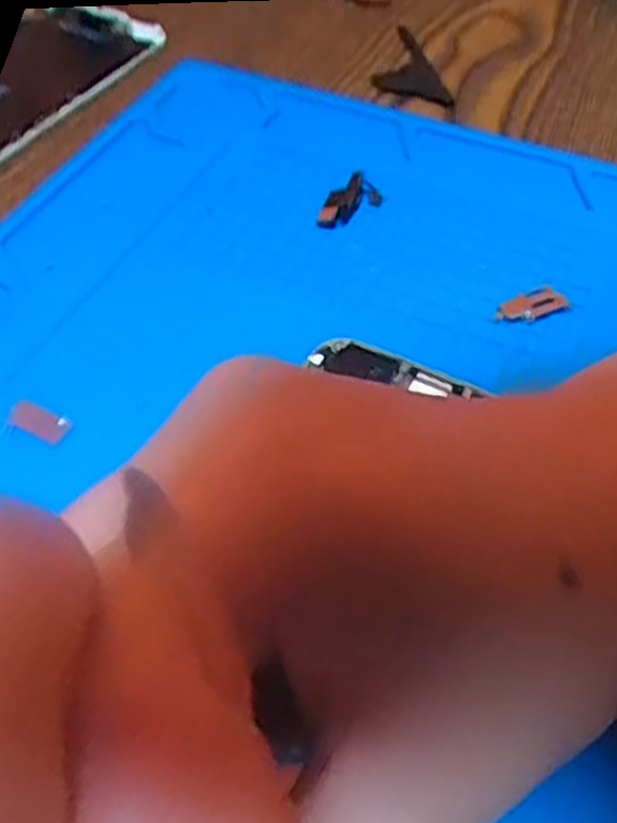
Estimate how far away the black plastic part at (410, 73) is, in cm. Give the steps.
Edge pixels: (381, 71), (451, 108)
True size ≈ 3.1 cm
Size in pixels = sqrt((451 - 381)^2 + (108 - 71)^2) = 79 px
Focal length ≈ 860 px
Depth = focal length * true size / size in pixels = 860 * 3.1 / 79 = 33.7 cm
